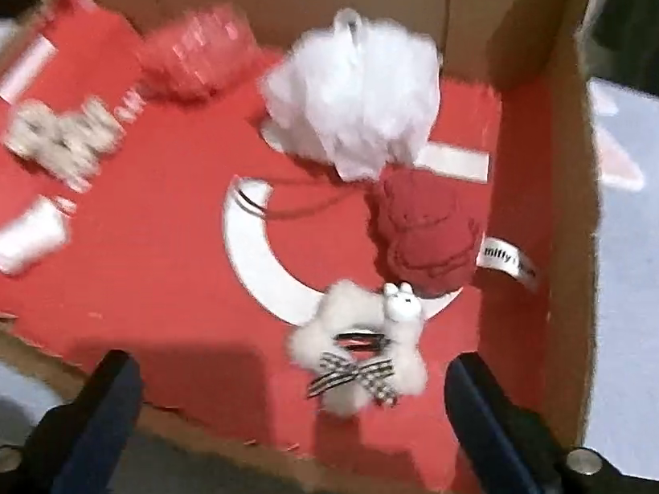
If the photo is revealed on screen with an upward wipe, which of the red plush or the checked bow shows up first? The checked bow
A card covers exactly one half of the image, left or right. Which half must it be if the small white rolled cloth at 26,236 is hidden? Left
Which half of the photo, right or left, would you crop off to keep the part of the shallow cardboard box at 576,216? Left
Would the shallow cardboard box at 576,216 sit on the right once the photo is rotated through 180 degrees? No
